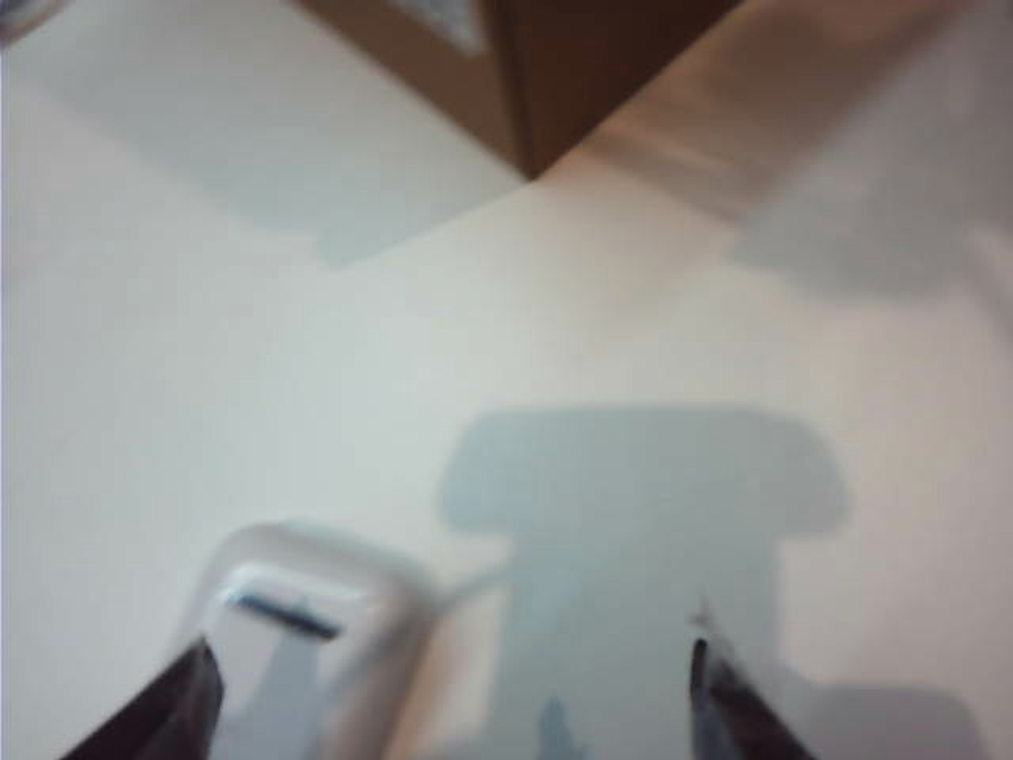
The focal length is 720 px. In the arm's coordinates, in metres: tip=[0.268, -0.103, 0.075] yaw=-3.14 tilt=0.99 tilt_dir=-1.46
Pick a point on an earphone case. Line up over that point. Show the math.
Earphone case: at (301, 634)
Going straight down, the gripper lands at: (514, 699)
Gap right in the picture ≈ -0.037 m
Gap up in the picture ≈ 0.009 m
Picture right, in the arm's axes = (cos(yaw), sin(yaw)) = (cos(-3.14), sin(-3.14)) = (-1.000, -0.002)
Picture up, in the arm's axes = (-sin(yaw), cos(yaw)) = (0.002, -1.000)
Move = gap right · picture right + gap up · picture up = -0.037 · (-1.000, -0.002) + 0.009 · (0.002, -1.000) = (0.037, -0.009) m
Target = tip + move = (0.268, -0.103) + (0.037, -0.009) = (0.305, -0.112) m
Length of the move = √(0.037² + (-0.009)²) = 0.038 m
Lined up to begin with (within 0.02 m)? 0.038 ≥ 0.02, so no
